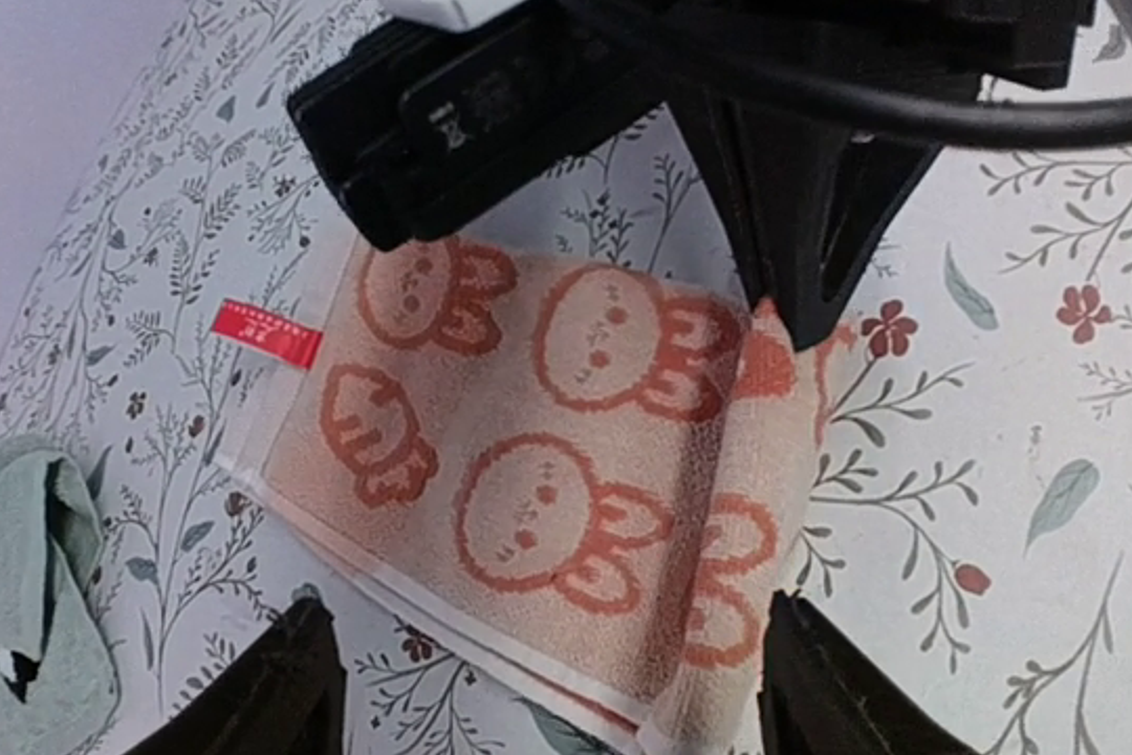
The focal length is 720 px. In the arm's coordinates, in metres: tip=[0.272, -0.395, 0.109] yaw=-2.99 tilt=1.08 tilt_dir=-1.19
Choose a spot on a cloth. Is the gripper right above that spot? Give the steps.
Cloth: pixel (539, 451)
Where the gripper would land: (700, 659)
Offset right in the picture ≈ -0.042 m
Offset up in the picture ≈ 0.064 m
Picture right, in the arm's axes = (cos(yaw), sin(yaw)) = (cos(-2.99), sin(-2.99)) = (-0.989, -0.151)
Picture up, in the arm's axes = (-sin(yaw), cos(yaw)) = (0.151, -0.989)
Move = offset right · picture right + offset up · picture up = -0.042 · (-0.989, -0.151) + 0.064 · (0.151, -0.989) = (0.051, -0.057) m
New position = tip + move = (0.272, -0.395) + (0.051, -0.057) = (0.323, -0.452) m
Length of the move = √(0.051² + (-0.057)²) = 0.076 m
Lined up (within 0.02 m)? 0.076 ≥ 0.02, so no
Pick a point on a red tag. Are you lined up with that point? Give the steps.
Red tag: pixel (242, 321)
Where the gripper would land: (700, 659)
Offset right in the picture ≈ -0.165 m
Offset up in the picture ≈ 0.125 m
Picture right, in the arm's axes = (cos(yaw), sin(yaw)) = (cos(-2.99), sin(-2.99)) = (-0.989, -0.151)
Picture up, in the arm's axes = (-sin(yaw), cos(yaw)) = (0.151, -0.989)
Move = offset right · picture right + offset up · picture up = -0.165 · (-0.989, -0.151) + 0.125 · (0.151, -0.989) = (0.182, -0.099) m
New position = tip + move = (0.272, -0.395) + (0.182, -0.099) = (0.454, -0.494) m
Length of the move = √(0.182² + (-0.099)²) = 0.207 m
Lined up (within 0.02 m)? 0.207 ≥ 0.02, so no
